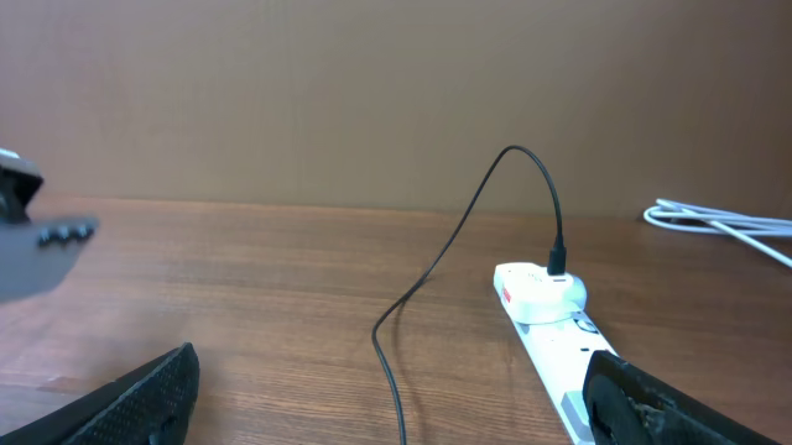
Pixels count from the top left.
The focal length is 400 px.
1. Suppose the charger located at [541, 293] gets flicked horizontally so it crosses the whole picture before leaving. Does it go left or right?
left
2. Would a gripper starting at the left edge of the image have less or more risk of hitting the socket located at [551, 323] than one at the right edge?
less
